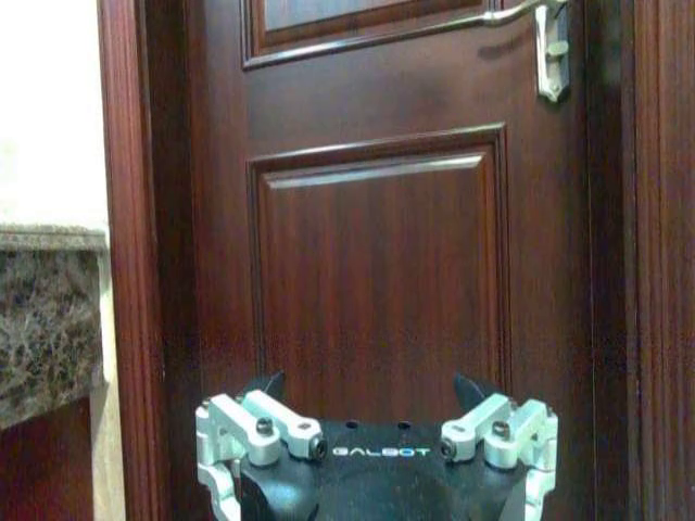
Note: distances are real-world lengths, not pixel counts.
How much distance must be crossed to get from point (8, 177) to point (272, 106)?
471 millimetres

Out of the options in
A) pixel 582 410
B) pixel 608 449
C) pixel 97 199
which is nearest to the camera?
pixel 608 449

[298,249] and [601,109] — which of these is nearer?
[601,109]

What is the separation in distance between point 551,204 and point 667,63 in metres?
0.178

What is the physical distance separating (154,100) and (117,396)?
378 millimetres

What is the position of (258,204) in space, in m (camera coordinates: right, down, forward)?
(-0.172, -0.081, 0.638)

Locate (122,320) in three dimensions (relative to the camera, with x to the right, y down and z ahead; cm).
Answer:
(-37.7, 6.9, 56.5)

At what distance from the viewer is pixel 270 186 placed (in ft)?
2.076

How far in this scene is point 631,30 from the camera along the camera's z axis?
42.2 centimetres

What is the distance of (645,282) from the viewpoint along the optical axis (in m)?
0.416

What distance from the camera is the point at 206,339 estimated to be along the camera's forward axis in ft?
2.174

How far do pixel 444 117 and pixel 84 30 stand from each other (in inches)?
24.36

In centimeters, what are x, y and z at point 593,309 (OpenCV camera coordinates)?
(35.5, 5.1, 51.6)

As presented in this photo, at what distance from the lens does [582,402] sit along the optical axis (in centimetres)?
52.6

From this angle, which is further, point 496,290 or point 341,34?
point 341,34

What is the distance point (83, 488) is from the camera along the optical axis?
58.3 cm

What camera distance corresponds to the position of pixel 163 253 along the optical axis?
1.932 feet

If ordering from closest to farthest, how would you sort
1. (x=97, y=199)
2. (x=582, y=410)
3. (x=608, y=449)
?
(x=608, y=449) → (x=582, y=410) → (x=97, y=199)

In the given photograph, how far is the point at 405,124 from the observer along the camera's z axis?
579 millimetres

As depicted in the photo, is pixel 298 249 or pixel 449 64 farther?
pixel 298 249

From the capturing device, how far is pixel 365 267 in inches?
23.61

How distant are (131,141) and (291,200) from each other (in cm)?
26.2

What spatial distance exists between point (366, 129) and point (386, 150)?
0.142 ft
